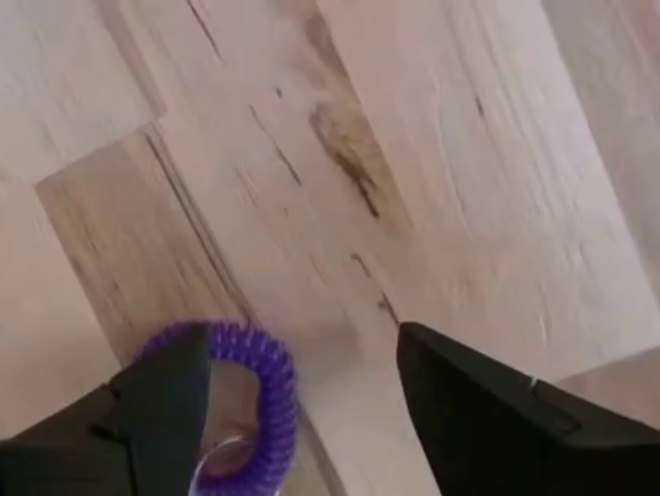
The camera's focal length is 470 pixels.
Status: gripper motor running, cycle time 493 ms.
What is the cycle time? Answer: 493 ms
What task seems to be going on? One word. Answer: Grasping
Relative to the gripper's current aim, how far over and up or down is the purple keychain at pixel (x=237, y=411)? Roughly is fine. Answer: 0.02 m left and 0.03 m down
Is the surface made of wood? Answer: Yes, the surface looks like wood.
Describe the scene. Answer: A light wooden surface with darker grain marks and knots fills most of the view. Two dark gripper fingers reach in from the bottom corners. A purple coiled loop with a shiny ring lies at the lower left, partly hidden by the left finger.
